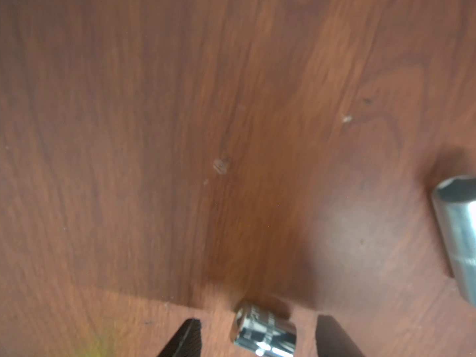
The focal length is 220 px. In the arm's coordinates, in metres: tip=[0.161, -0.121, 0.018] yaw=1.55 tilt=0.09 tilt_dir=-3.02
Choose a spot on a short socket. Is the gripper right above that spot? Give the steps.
Short socket: at (265, 335)
Where the gripper would land: (262, 320)
Offset right in the picture ≈ 0.001 m
Offset up in the picture ≈ -0.005 m
Picture right, in the arm's axes = (cos(yaw), sin(yaw)) = (cos(1.55), sin(1.55)) = (0.021, 1.000)
Picture up, in the arm's axes = (-sin(yaw), cos(yaw)) = (-1.000, 0.021)
Move = offset right × picture right + offset up × picture up = 0.001 × (0.021, 1.000) + (-0.005) × (-1.000, 0.021) = (0.005, 0.001) m
Target = tip + move = (0.161, -0.121) + (0.005, 0.001) = (0.166, -0.120) m
Distance to move = √(0.005² + 0.001²) = 0.005 m
Lined up (within 0.02 m)? 0.005 < 0.02, so yes
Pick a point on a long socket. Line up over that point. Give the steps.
Long socket: at (474, 241)
Where the gripper would land: (262, 320)
Offset right in the picture ≈ 0.071 m
Offset up in the picture ≈ 0.041 m
Picture right, in the arm's axes = (cos(yaw), sin(yaw)) = (cos(1.55), sin(1.55)) = (0.021, 1.000)
Picture up, in the arm's axes = (-sin(yaw), cos(yaw)) = (-1.000, 0.021)
Move = offset right × picture right + offset up × picture up = 0.071 × (0.021, 1.000) + 0.041 × (-1.000, 0.021) = (-0.040, 0.072) m
Target = tip + move = (0.161, -0.121) + (-0.040, 0.072) = (0.121, -0.049) m
Distance to move = √((-0.040)² + 0.072²) = 0.082 m
Lined up already (within 0.02 m)? 0.082 ≥ 0.02, so no
